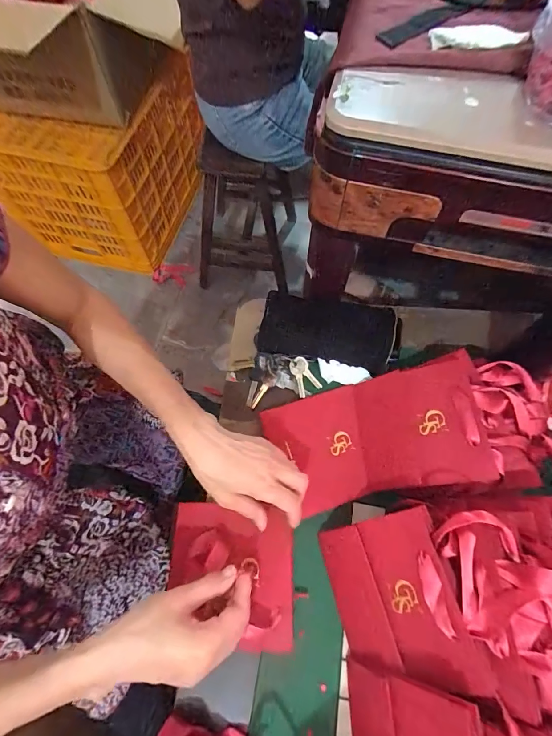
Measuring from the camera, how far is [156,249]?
1.163 meters

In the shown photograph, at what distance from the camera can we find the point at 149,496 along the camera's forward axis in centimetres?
48.6

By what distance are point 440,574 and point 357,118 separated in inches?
16.58

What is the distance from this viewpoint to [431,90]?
325 millimetres

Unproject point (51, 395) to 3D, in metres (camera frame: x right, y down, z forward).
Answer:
(-0.218, 0.026, 0.336)

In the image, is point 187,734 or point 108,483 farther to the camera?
point 108,483

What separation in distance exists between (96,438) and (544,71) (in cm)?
60.2

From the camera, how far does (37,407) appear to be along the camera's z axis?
306 mm

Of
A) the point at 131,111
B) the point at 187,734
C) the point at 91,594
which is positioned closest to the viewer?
the point at 187,734

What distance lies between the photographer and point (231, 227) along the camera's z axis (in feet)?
4.220

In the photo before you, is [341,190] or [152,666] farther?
[341,190]

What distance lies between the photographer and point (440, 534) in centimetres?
31.2

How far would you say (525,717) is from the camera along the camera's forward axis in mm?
259

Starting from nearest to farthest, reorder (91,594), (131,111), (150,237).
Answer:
(91,594) < (131,111) < (150,237)

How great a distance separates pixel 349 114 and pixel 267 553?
1.506ft

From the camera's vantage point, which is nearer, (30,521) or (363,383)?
(30,521)

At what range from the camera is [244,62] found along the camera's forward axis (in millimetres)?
599

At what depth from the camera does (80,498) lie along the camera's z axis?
15.99 inches

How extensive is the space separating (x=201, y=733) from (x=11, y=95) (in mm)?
1284

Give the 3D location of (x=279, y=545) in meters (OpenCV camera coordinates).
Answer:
(0.005, 0.201, 0.393)

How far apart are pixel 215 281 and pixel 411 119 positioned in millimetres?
883

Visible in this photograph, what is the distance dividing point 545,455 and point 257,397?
0.363 meters

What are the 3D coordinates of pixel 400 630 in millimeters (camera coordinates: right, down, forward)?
(118, 247, 325)
